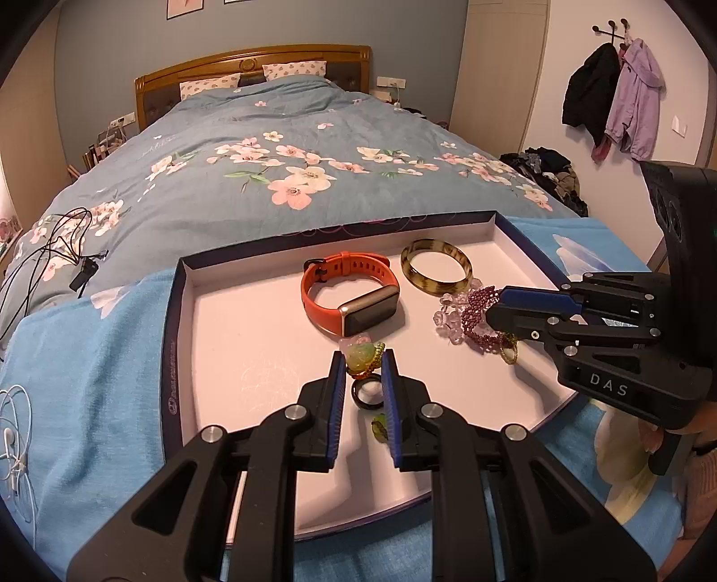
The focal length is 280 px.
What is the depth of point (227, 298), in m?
0.187
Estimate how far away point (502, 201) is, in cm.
54.2
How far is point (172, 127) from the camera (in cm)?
94.1
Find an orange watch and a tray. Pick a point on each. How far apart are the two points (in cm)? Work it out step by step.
Orange watch: pixel (359, 314), depth ≈ 16.3 cm
Tray: pixel (242, 346), depth ≈ 16.2 cm
Offset in the image plane ≈ 7.8 cm
Depth offset = 16.3 - 16.2 = 0.1 cm
Total distance = √(offset in the image plane² + depth offset²) = √(7.8² + 0.1²) = 7.8 cm
